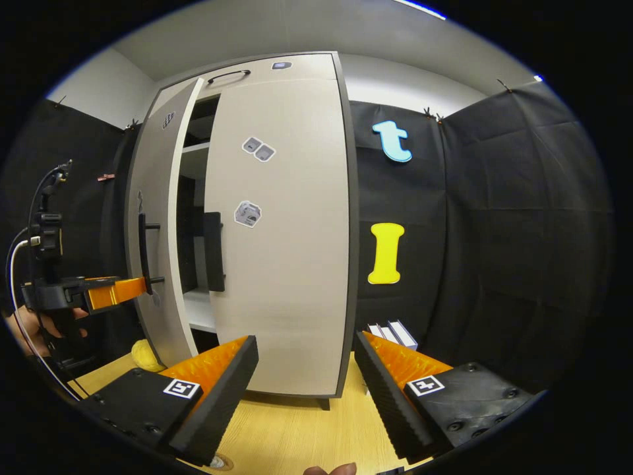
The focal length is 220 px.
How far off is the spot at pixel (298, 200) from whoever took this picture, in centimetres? 34.1 centimetres.
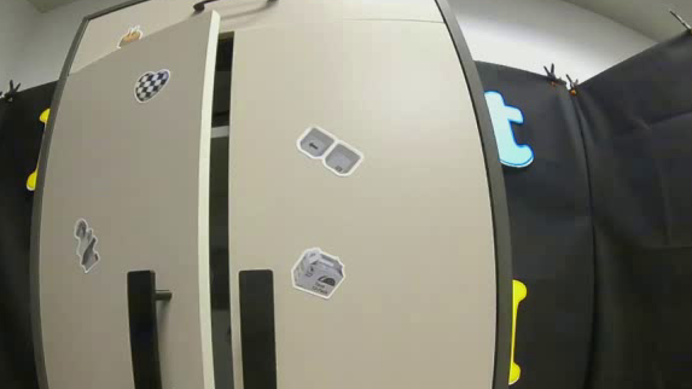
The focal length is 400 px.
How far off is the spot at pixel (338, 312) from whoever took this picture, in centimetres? 32.9 centimetres.
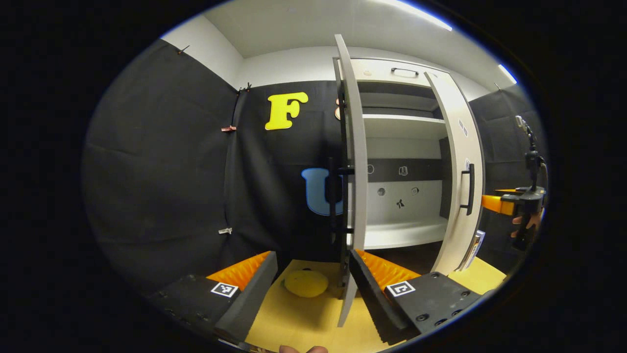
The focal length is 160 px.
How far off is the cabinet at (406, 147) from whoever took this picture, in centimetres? 65.7 centimetres.
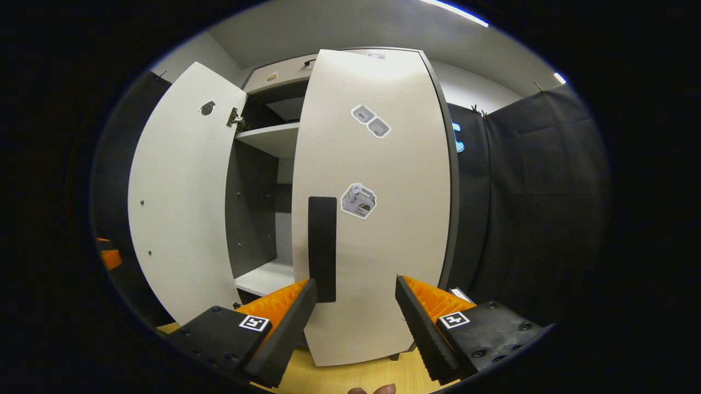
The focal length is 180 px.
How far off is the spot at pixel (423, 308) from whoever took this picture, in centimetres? 8.4 centimetres.
